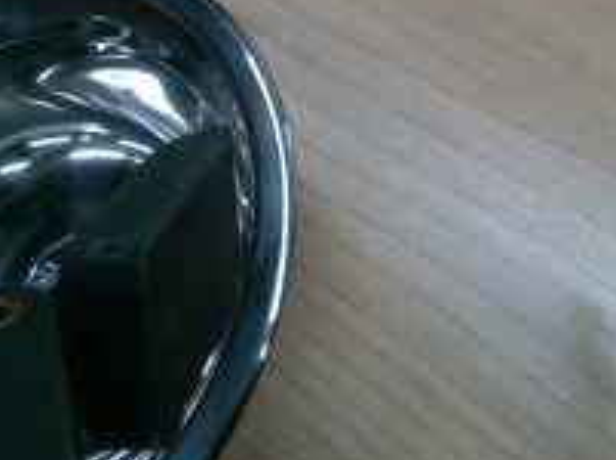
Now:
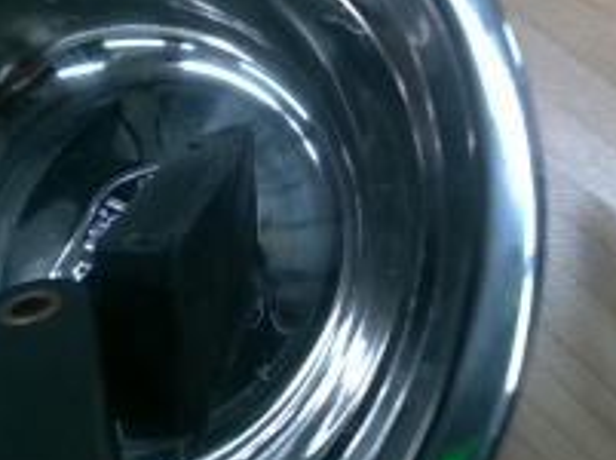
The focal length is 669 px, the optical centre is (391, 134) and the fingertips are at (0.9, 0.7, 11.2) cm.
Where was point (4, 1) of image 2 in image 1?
out of view
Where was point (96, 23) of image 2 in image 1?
[31, 129]
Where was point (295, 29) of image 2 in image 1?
[172, 117]
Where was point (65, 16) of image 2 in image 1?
[7, 127]
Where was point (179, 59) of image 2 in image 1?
[83, 149]
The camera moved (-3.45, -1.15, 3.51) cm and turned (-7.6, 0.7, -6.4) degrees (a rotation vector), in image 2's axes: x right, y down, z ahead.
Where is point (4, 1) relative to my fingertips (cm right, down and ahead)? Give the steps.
In image 1: out of view, so can't triangulate
Estimated depth: about 12.5 cm
Right of the camera = (x - centre x) * depth / focal length = (4 - 391) * 12.5 / 669 = -7.2 cm
Down from the camera = (y - centre y) * depth / focal length = (1 - 134) * 12.5 / 669 = -2.5 cm
From the fingertips = (right, down, depth) - fingertips = (-7.2, -2.5, 12.5) - (0.9, 0.7, 11.2) = (-8.1, -3.2, 1.3) cm
Would closing now pinch that exact spot? no
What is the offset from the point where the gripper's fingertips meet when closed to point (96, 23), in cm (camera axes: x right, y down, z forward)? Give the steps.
In image 1: (31, 129)
Lens distortion: small
Corrected for the turn = (31, 129) rotated by (7.6, -0.7, 6.4) degrees = (23, -2)
Parallax in x = 23 - 96 = -73 px
Pixels from centre = 23 - 391 = -368 px
Depth = (focal length * move right - pixels from centre * move ahead) / parallax = (669 * (-3.45) - (-368) * 3.51) / (-73) = (-2308.05 - (-1291.68)) / (-73) = -1016.37 / (-73) = 13.9 cm
Right of the camera = (x - centre x) * depth / focal length = (96 - 391) * 13.9 / 669 = -6.1 cm
Down from the camera = (y - centre y) * depth / focal length = (23 - 134) * 13.9 / 669 = -2.3 cm
From the fingertips = (right, down, depth) - fingertips = (-6.1, -2.3, 13.9) - (0.9, 0.7, 11.2) = (-7.0, -3.0, 2.7) cm
Would closing now pinch that exact spot? no
